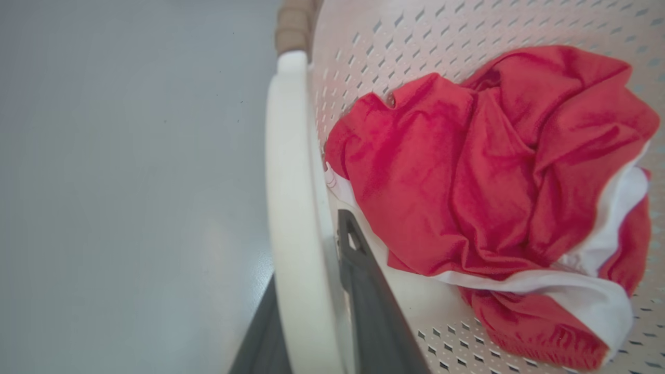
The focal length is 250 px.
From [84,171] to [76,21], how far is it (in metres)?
0.264

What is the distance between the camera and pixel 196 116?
0.419 meters

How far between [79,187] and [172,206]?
0.474ft

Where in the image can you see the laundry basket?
(467, 31)

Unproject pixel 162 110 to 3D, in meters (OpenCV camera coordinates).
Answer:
(-0.276, -0.142, 0.414)

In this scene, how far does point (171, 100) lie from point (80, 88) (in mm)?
146

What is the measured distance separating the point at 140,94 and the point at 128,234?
22.7cm

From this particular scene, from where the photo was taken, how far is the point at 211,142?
0.416 m

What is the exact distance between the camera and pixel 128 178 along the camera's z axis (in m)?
0.395

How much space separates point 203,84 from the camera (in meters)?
0.427

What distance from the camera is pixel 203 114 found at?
0.421 metres

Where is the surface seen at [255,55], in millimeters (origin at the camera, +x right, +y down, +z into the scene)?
(-131, -246, 441)

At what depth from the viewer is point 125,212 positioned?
387 mm

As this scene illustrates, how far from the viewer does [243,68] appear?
1.435ft

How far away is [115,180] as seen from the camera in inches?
15.42
